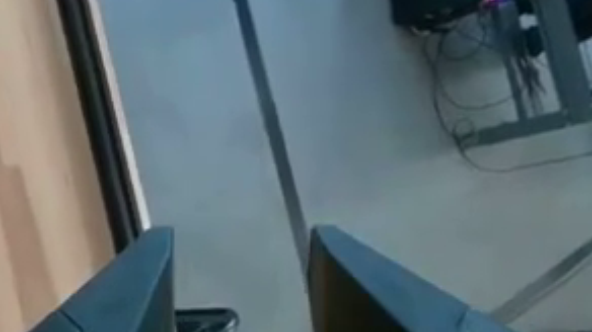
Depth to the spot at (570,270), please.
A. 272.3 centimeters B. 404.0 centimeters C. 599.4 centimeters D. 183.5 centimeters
B. 404.0 centimeters

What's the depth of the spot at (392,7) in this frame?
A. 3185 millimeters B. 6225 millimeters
A. 3185 millimeters

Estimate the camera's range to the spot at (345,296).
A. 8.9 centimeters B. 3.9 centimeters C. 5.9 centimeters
A. 8.9 centimeters

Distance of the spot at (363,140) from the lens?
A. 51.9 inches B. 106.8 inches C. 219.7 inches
B. 106.8 inches

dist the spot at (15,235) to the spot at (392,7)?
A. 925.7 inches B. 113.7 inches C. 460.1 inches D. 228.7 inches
B. 113.7 inches

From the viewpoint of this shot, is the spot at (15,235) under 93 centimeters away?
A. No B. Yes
B. Yes

